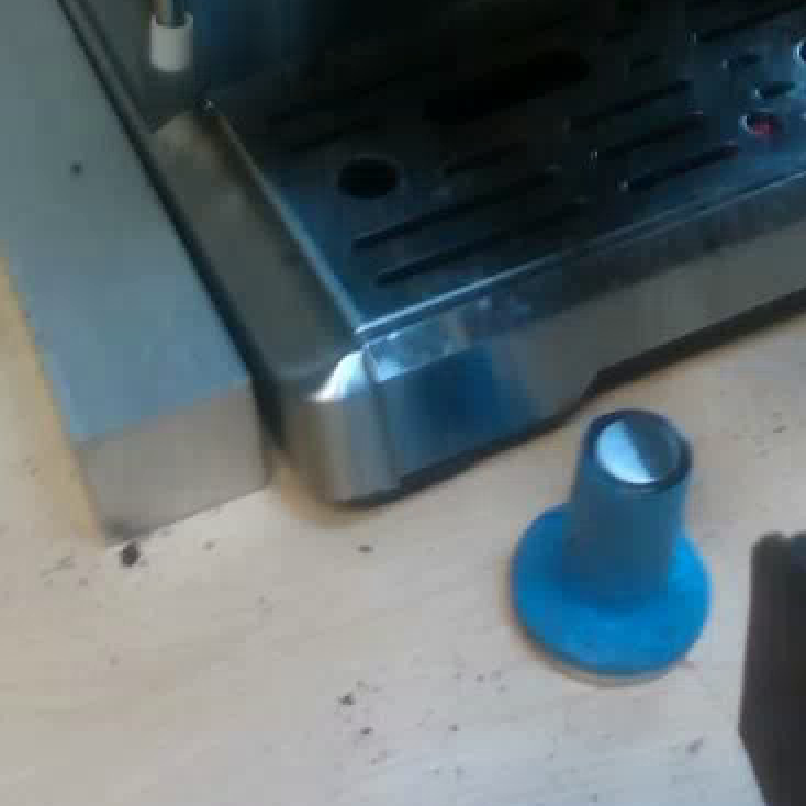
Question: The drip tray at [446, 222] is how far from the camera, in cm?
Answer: Roughly 38.0 cm.

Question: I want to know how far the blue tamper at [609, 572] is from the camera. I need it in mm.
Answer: Roughly 329 mm.

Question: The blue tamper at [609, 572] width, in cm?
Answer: Roughly 4.6 cm.

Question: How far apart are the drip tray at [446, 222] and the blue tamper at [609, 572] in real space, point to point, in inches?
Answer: Roughly 4.3 in.

